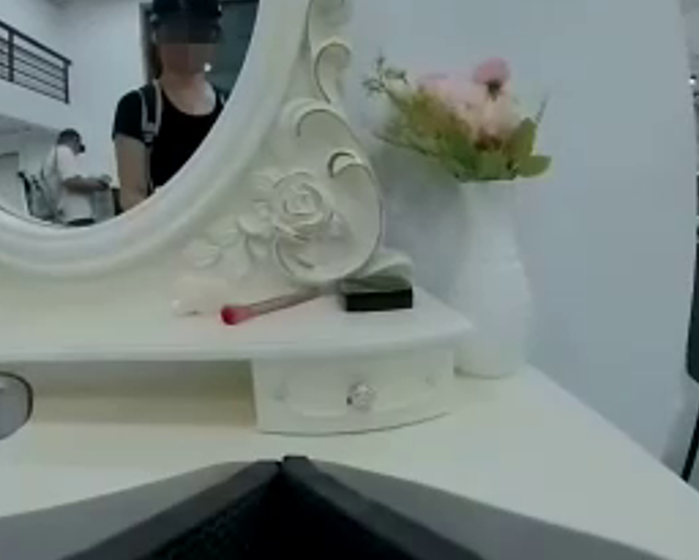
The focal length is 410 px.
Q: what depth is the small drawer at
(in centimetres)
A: 32.8 centimetres
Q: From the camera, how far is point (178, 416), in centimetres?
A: 36.2 centimetres
